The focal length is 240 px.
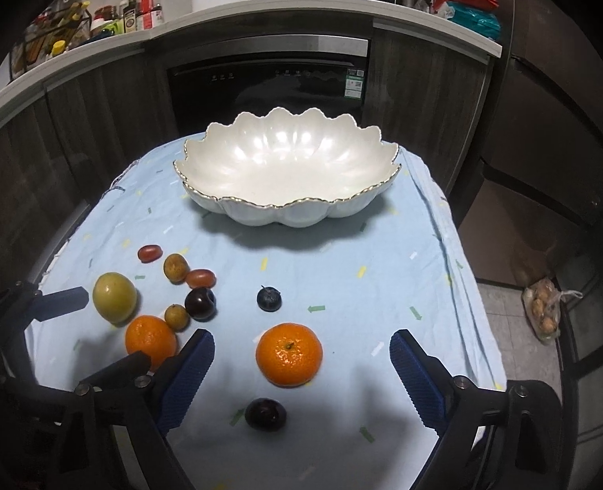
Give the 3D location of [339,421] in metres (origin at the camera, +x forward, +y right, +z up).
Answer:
(0.136, 0.027, -0.125)

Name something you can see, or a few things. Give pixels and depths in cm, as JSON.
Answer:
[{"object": "white scalloped bowl", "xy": [286, 209], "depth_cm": 20.3}, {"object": "blue cloth", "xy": [377, 274], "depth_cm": 22.6}]

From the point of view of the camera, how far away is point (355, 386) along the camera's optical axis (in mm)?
154

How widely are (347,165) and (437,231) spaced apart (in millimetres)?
163

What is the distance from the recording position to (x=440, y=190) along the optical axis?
344 millimetres

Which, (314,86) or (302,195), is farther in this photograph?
(314,86)

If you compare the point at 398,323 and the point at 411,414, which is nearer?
the point at 411,414

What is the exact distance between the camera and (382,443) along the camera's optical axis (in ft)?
0.396

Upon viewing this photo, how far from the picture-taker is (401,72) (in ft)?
1.491

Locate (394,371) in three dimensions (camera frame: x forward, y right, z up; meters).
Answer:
(0.160, 0.074, -0.098)

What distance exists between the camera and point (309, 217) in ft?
0.708

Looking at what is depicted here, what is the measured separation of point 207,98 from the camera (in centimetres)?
59.3

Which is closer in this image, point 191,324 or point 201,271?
point 191,324

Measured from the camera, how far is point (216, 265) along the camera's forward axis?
23.4 centimetres

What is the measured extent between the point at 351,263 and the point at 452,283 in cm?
11.1

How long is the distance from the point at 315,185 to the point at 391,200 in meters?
0.105

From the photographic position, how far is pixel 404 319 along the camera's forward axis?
0.191m

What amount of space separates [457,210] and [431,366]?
28.62 inches
